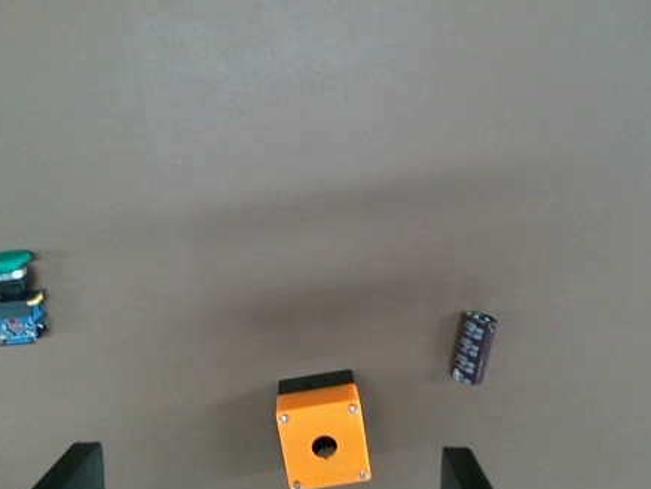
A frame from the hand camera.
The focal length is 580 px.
Q: In the picture, would the small dark cylinder at <474, 347> be moved right or left to get to the orange box at <323, 442>?
A: Left.
Q: Direction check: does moving the orange box at <323, 442> to the green-capped button at <12, 296> mean going left or right in the image?
A: Left.
Q: If the robot picked up the green-capped button at <12, 296> and carried it over to the orange box at <323, 442>, would it move up or down in the image?
A: Down.
Q: In the robot's view, is the small dark cylinder at <474, 347> wider than 7cm?
A: No.
